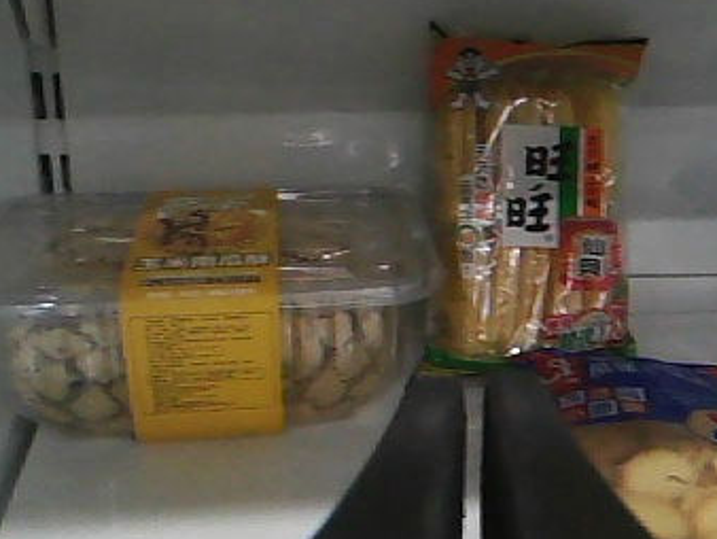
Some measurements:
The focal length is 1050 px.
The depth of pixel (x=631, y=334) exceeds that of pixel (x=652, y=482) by 5.9 inches.
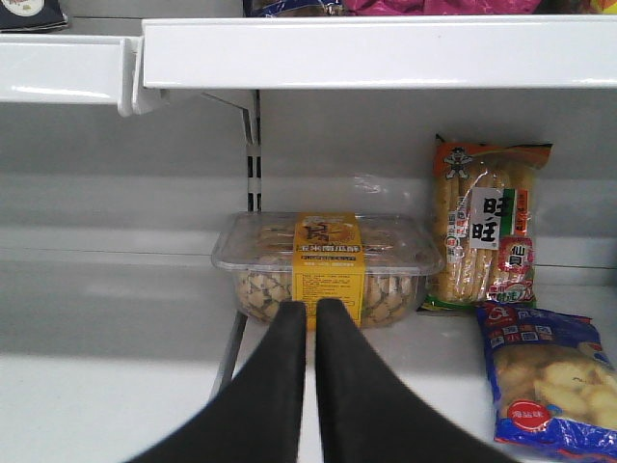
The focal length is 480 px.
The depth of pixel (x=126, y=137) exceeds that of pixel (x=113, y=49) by 14.6 inches.
